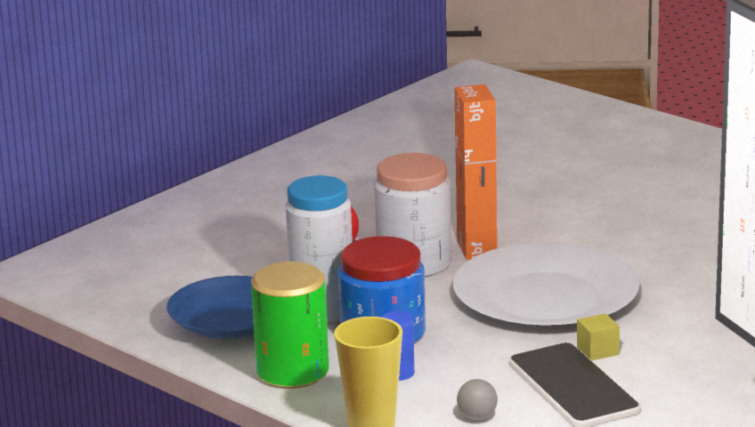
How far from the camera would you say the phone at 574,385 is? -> ~2.18 metres
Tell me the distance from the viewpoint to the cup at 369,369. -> ~2.08 metres
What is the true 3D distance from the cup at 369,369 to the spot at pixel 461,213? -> ~0.43 metres
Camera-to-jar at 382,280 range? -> ~2.24 metres
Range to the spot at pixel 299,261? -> ~2.30 metres
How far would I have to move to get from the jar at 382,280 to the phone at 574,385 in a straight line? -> ~0.22 metres
